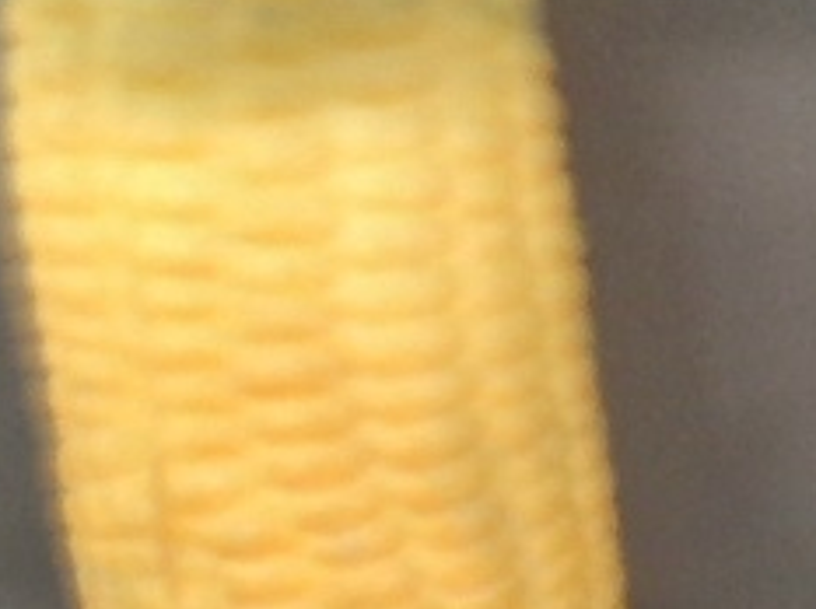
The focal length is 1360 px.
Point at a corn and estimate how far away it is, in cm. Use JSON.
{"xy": [281, 201], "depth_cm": 9.7}
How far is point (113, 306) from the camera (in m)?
0.102
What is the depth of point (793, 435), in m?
0.143
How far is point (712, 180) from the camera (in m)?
0.130
